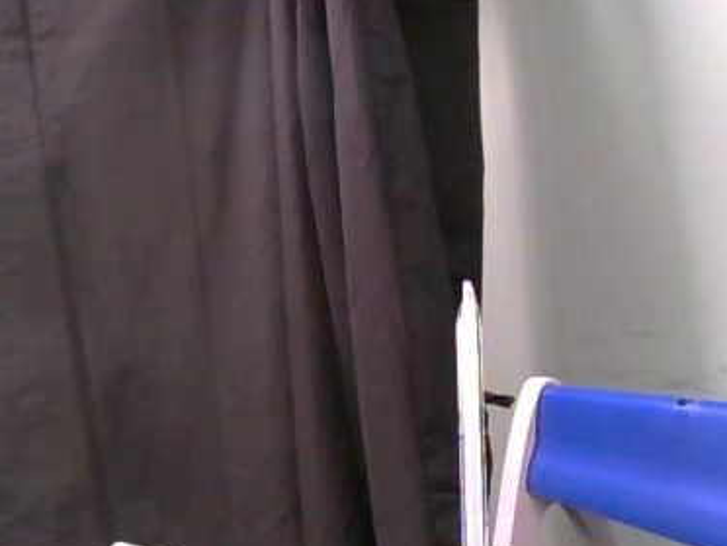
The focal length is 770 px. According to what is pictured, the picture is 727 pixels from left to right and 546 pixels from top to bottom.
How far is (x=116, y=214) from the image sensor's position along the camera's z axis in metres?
1.130

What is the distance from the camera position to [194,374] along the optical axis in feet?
3.674

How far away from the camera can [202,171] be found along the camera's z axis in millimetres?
1148

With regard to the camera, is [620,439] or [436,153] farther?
[436,153]

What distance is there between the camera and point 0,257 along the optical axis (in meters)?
1.108

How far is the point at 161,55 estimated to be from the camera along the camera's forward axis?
1.156 metres

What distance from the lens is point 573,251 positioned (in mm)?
1111

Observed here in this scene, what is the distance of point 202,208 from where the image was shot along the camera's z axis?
1143 mm

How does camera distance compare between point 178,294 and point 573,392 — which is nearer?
point 573,392

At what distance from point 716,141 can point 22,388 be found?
951mm

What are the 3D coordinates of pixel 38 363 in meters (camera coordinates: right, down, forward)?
(-0.449, 0.126, 1.100)

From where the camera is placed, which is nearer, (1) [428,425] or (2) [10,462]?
(1) [428,425]

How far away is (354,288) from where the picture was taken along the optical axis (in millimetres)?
898

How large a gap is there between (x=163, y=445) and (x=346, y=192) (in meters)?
0.470

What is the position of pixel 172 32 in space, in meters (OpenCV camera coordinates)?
(-0.275, -0.350, 1.162)

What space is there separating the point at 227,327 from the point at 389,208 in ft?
1.138

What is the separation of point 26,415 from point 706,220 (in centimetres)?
92.5

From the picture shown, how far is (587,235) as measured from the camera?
3.531 feet

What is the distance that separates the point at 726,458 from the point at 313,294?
2.291 feet

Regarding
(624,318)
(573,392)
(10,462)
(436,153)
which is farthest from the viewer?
(436,153)

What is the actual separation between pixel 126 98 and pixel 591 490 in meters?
0.934

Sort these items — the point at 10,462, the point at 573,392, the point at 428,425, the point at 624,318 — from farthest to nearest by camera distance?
the point at 10,462 → the point at 624,318 → the point at 428,425 → the point at 573,392

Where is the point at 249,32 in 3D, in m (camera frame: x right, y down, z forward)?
(-0.167, -0.357, 1.176)
